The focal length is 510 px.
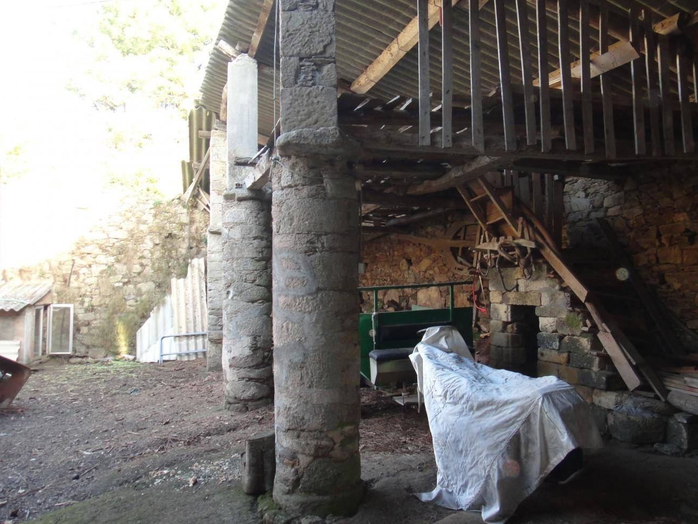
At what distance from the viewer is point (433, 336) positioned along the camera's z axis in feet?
17.2

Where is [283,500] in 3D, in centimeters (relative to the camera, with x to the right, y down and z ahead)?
(-48, 173, 369)

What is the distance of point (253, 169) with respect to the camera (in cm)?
643

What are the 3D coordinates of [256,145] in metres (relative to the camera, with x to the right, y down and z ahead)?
(-1.27, -1.60, 6.88)

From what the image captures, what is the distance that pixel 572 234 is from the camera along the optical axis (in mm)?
7398

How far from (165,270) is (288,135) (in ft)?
31.0

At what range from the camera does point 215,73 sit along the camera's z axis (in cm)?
772

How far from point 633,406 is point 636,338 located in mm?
1209

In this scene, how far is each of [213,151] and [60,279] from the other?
16.2ft

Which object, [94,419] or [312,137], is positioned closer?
[312,137]

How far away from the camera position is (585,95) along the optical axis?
4292mm

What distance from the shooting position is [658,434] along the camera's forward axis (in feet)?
17.1

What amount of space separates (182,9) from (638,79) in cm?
1806

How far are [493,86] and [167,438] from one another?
5.75 m

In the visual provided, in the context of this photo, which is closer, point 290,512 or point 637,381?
point 290,512

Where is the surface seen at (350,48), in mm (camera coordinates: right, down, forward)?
(17, -2649, 6242)

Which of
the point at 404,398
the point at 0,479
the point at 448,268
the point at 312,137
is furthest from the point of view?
the point at 448,268

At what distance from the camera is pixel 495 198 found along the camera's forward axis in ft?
20.6

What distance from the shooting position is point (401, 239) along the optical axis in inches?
445

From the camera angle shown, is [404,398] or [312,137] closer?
[312,137]

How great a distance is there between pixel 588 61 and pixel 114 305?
1079 centimetres

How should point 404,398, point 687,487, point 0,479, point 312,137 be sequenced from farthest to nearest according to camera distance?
point 404,398 → point 0,479 → point 687,487 → point 312,137

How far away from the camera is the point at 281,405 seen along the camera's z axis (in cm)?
376
